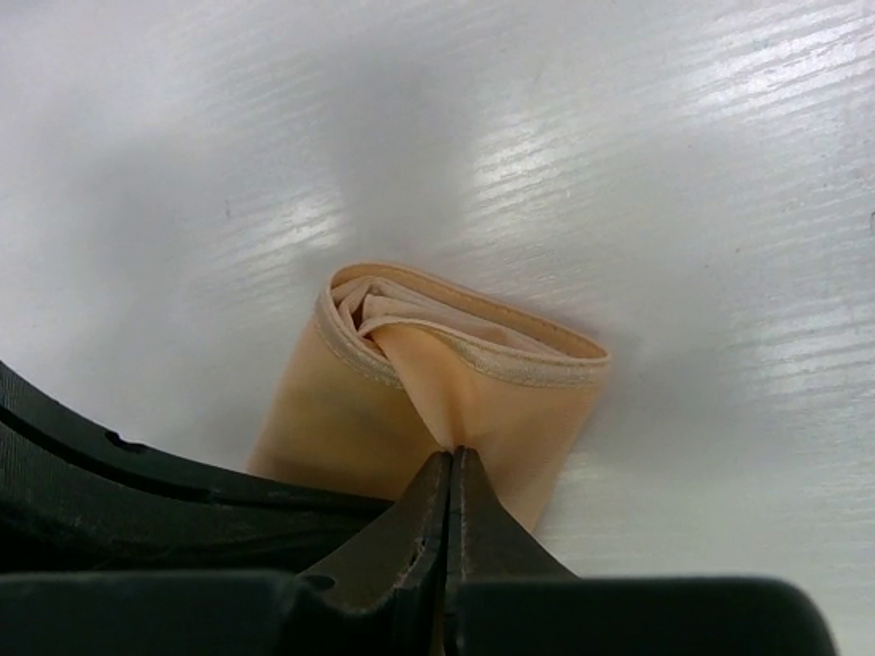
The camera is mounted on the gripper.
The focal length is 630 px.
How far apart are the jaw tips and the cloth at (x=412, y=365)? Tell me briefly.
Approximately 2.6 cm.
